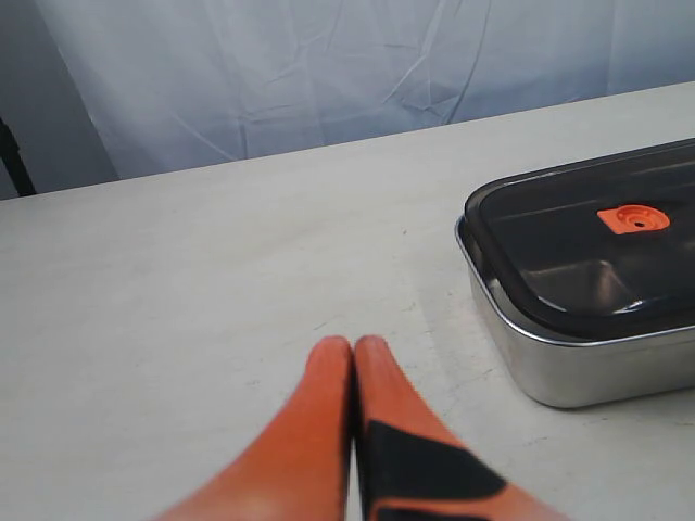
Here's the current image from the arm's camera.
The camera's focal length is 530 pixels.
On a round trip from its current spot to the lid and back, does the gripper's outbound leg head left in the camera view? no
When the gripper slides sideways to push the orange valve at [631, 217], which side of the gripper trails, right or left, from the camera's view? left
If the gripper moved sideways into the orange valve, which side of the gripper, left or right, would trail behind the contact, as the camera sees it? left
Hit the lid sideways toward the farthest side edge of the frame. Which way is that, left or right? left
